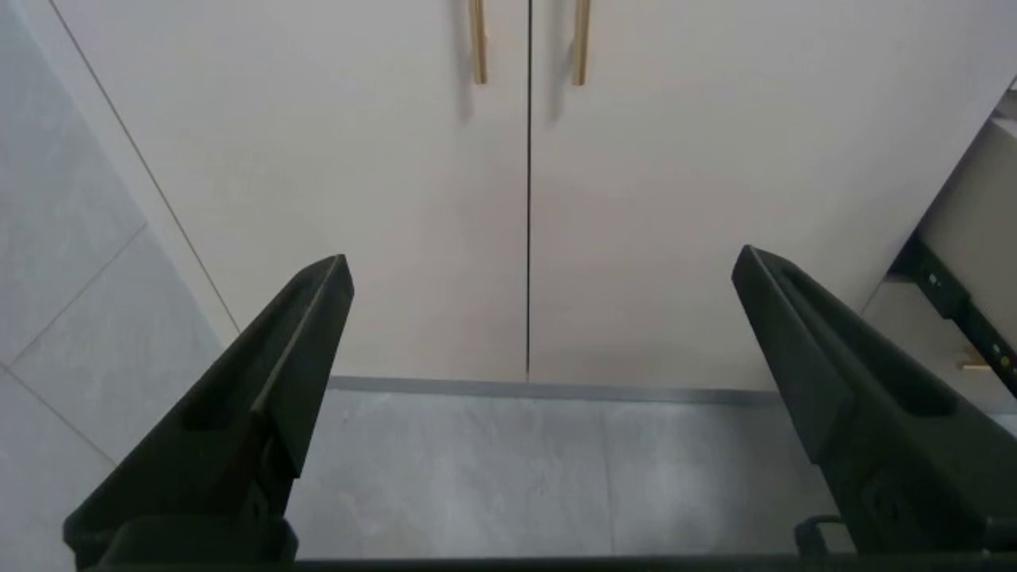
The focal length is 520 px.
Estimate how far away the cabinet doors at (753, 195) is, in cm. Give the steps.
True size: about 41.6 cm
Opposite edges: (533, 195), (935, 195)
Apparent size = 935 - 533 = 402 px
Distance from the camera = focal length * true size / apparent size = 520 * 41.6 / 402 = 53.8 cm
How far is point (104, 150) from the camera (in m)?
0.545
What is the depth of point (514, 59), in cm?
46.3
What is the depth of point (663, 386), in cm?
80.3
